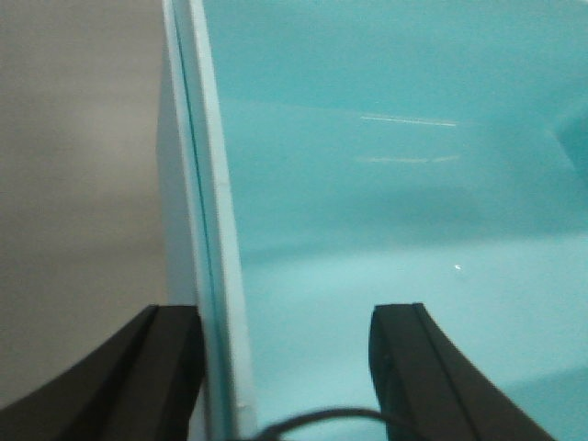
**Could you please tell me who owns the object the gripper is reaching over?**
I can't tell from the photo who owns it.

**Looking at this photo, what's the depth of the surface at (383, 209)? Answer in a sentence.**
The camera is 0.258 m from the surface at (383, 209).

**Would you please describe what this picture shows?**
It's a blurry close-up of two dark gripper fingers on either side of the rim of a turquoise, bin-like container, with a plain grey-brown surface to the left.

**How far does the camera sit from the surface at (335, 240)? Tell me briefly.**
Looks like 0.241 m.

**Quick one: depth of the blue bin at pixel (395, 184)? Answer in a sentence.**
I'd estimate 0.266 m.

